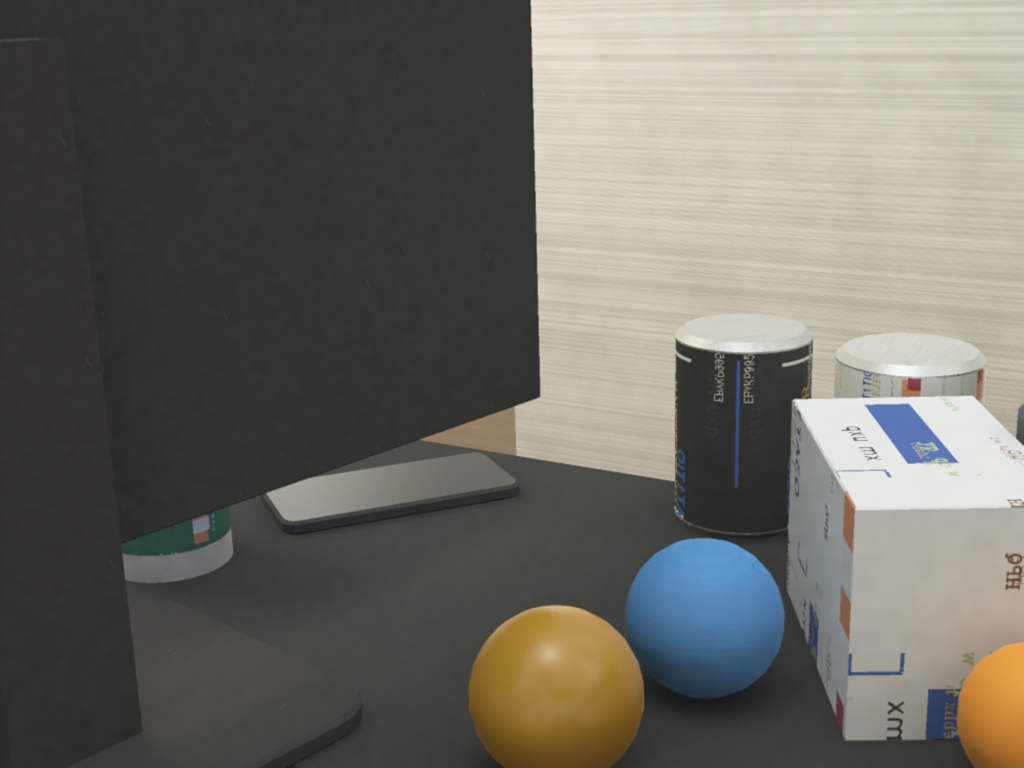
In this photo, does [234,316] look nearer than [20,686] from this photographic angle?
No

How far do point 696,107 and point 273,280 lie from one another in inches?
23.89

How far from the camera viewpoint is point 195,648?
24.71 inches

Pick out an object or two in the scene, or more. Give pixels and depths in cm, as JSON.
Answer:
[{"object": "can", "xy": [737, 421], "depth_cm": 73.5}]

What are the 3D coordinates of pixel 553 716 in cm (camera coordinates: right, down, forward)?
(1.5, 11.9, 49.7)

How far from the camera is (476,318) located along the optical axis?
701 mm

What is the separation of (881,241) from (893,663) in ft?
1.941

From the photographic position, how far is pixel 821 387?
44.55 inches

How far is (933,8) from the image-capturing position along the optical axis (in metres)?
1.013

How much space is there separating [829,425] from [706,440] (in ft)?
0.421

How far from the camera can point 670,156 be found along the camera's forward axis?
114.7 cm

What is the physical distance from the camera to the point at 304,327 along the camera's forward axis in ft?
2.032

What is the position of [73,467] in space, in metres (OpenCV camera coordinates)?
(-0.162, 0.031, 0.514)

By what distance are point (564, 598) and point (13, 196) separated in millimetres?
336

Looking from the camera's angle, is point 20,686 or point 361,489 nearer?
point 20,686

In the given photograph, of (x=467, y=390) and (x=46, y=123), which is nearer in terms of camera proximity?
(x=46, y=123)

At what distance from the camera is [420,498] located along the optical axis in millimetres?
807

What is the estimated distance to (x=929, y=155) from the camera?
1041 millimetres
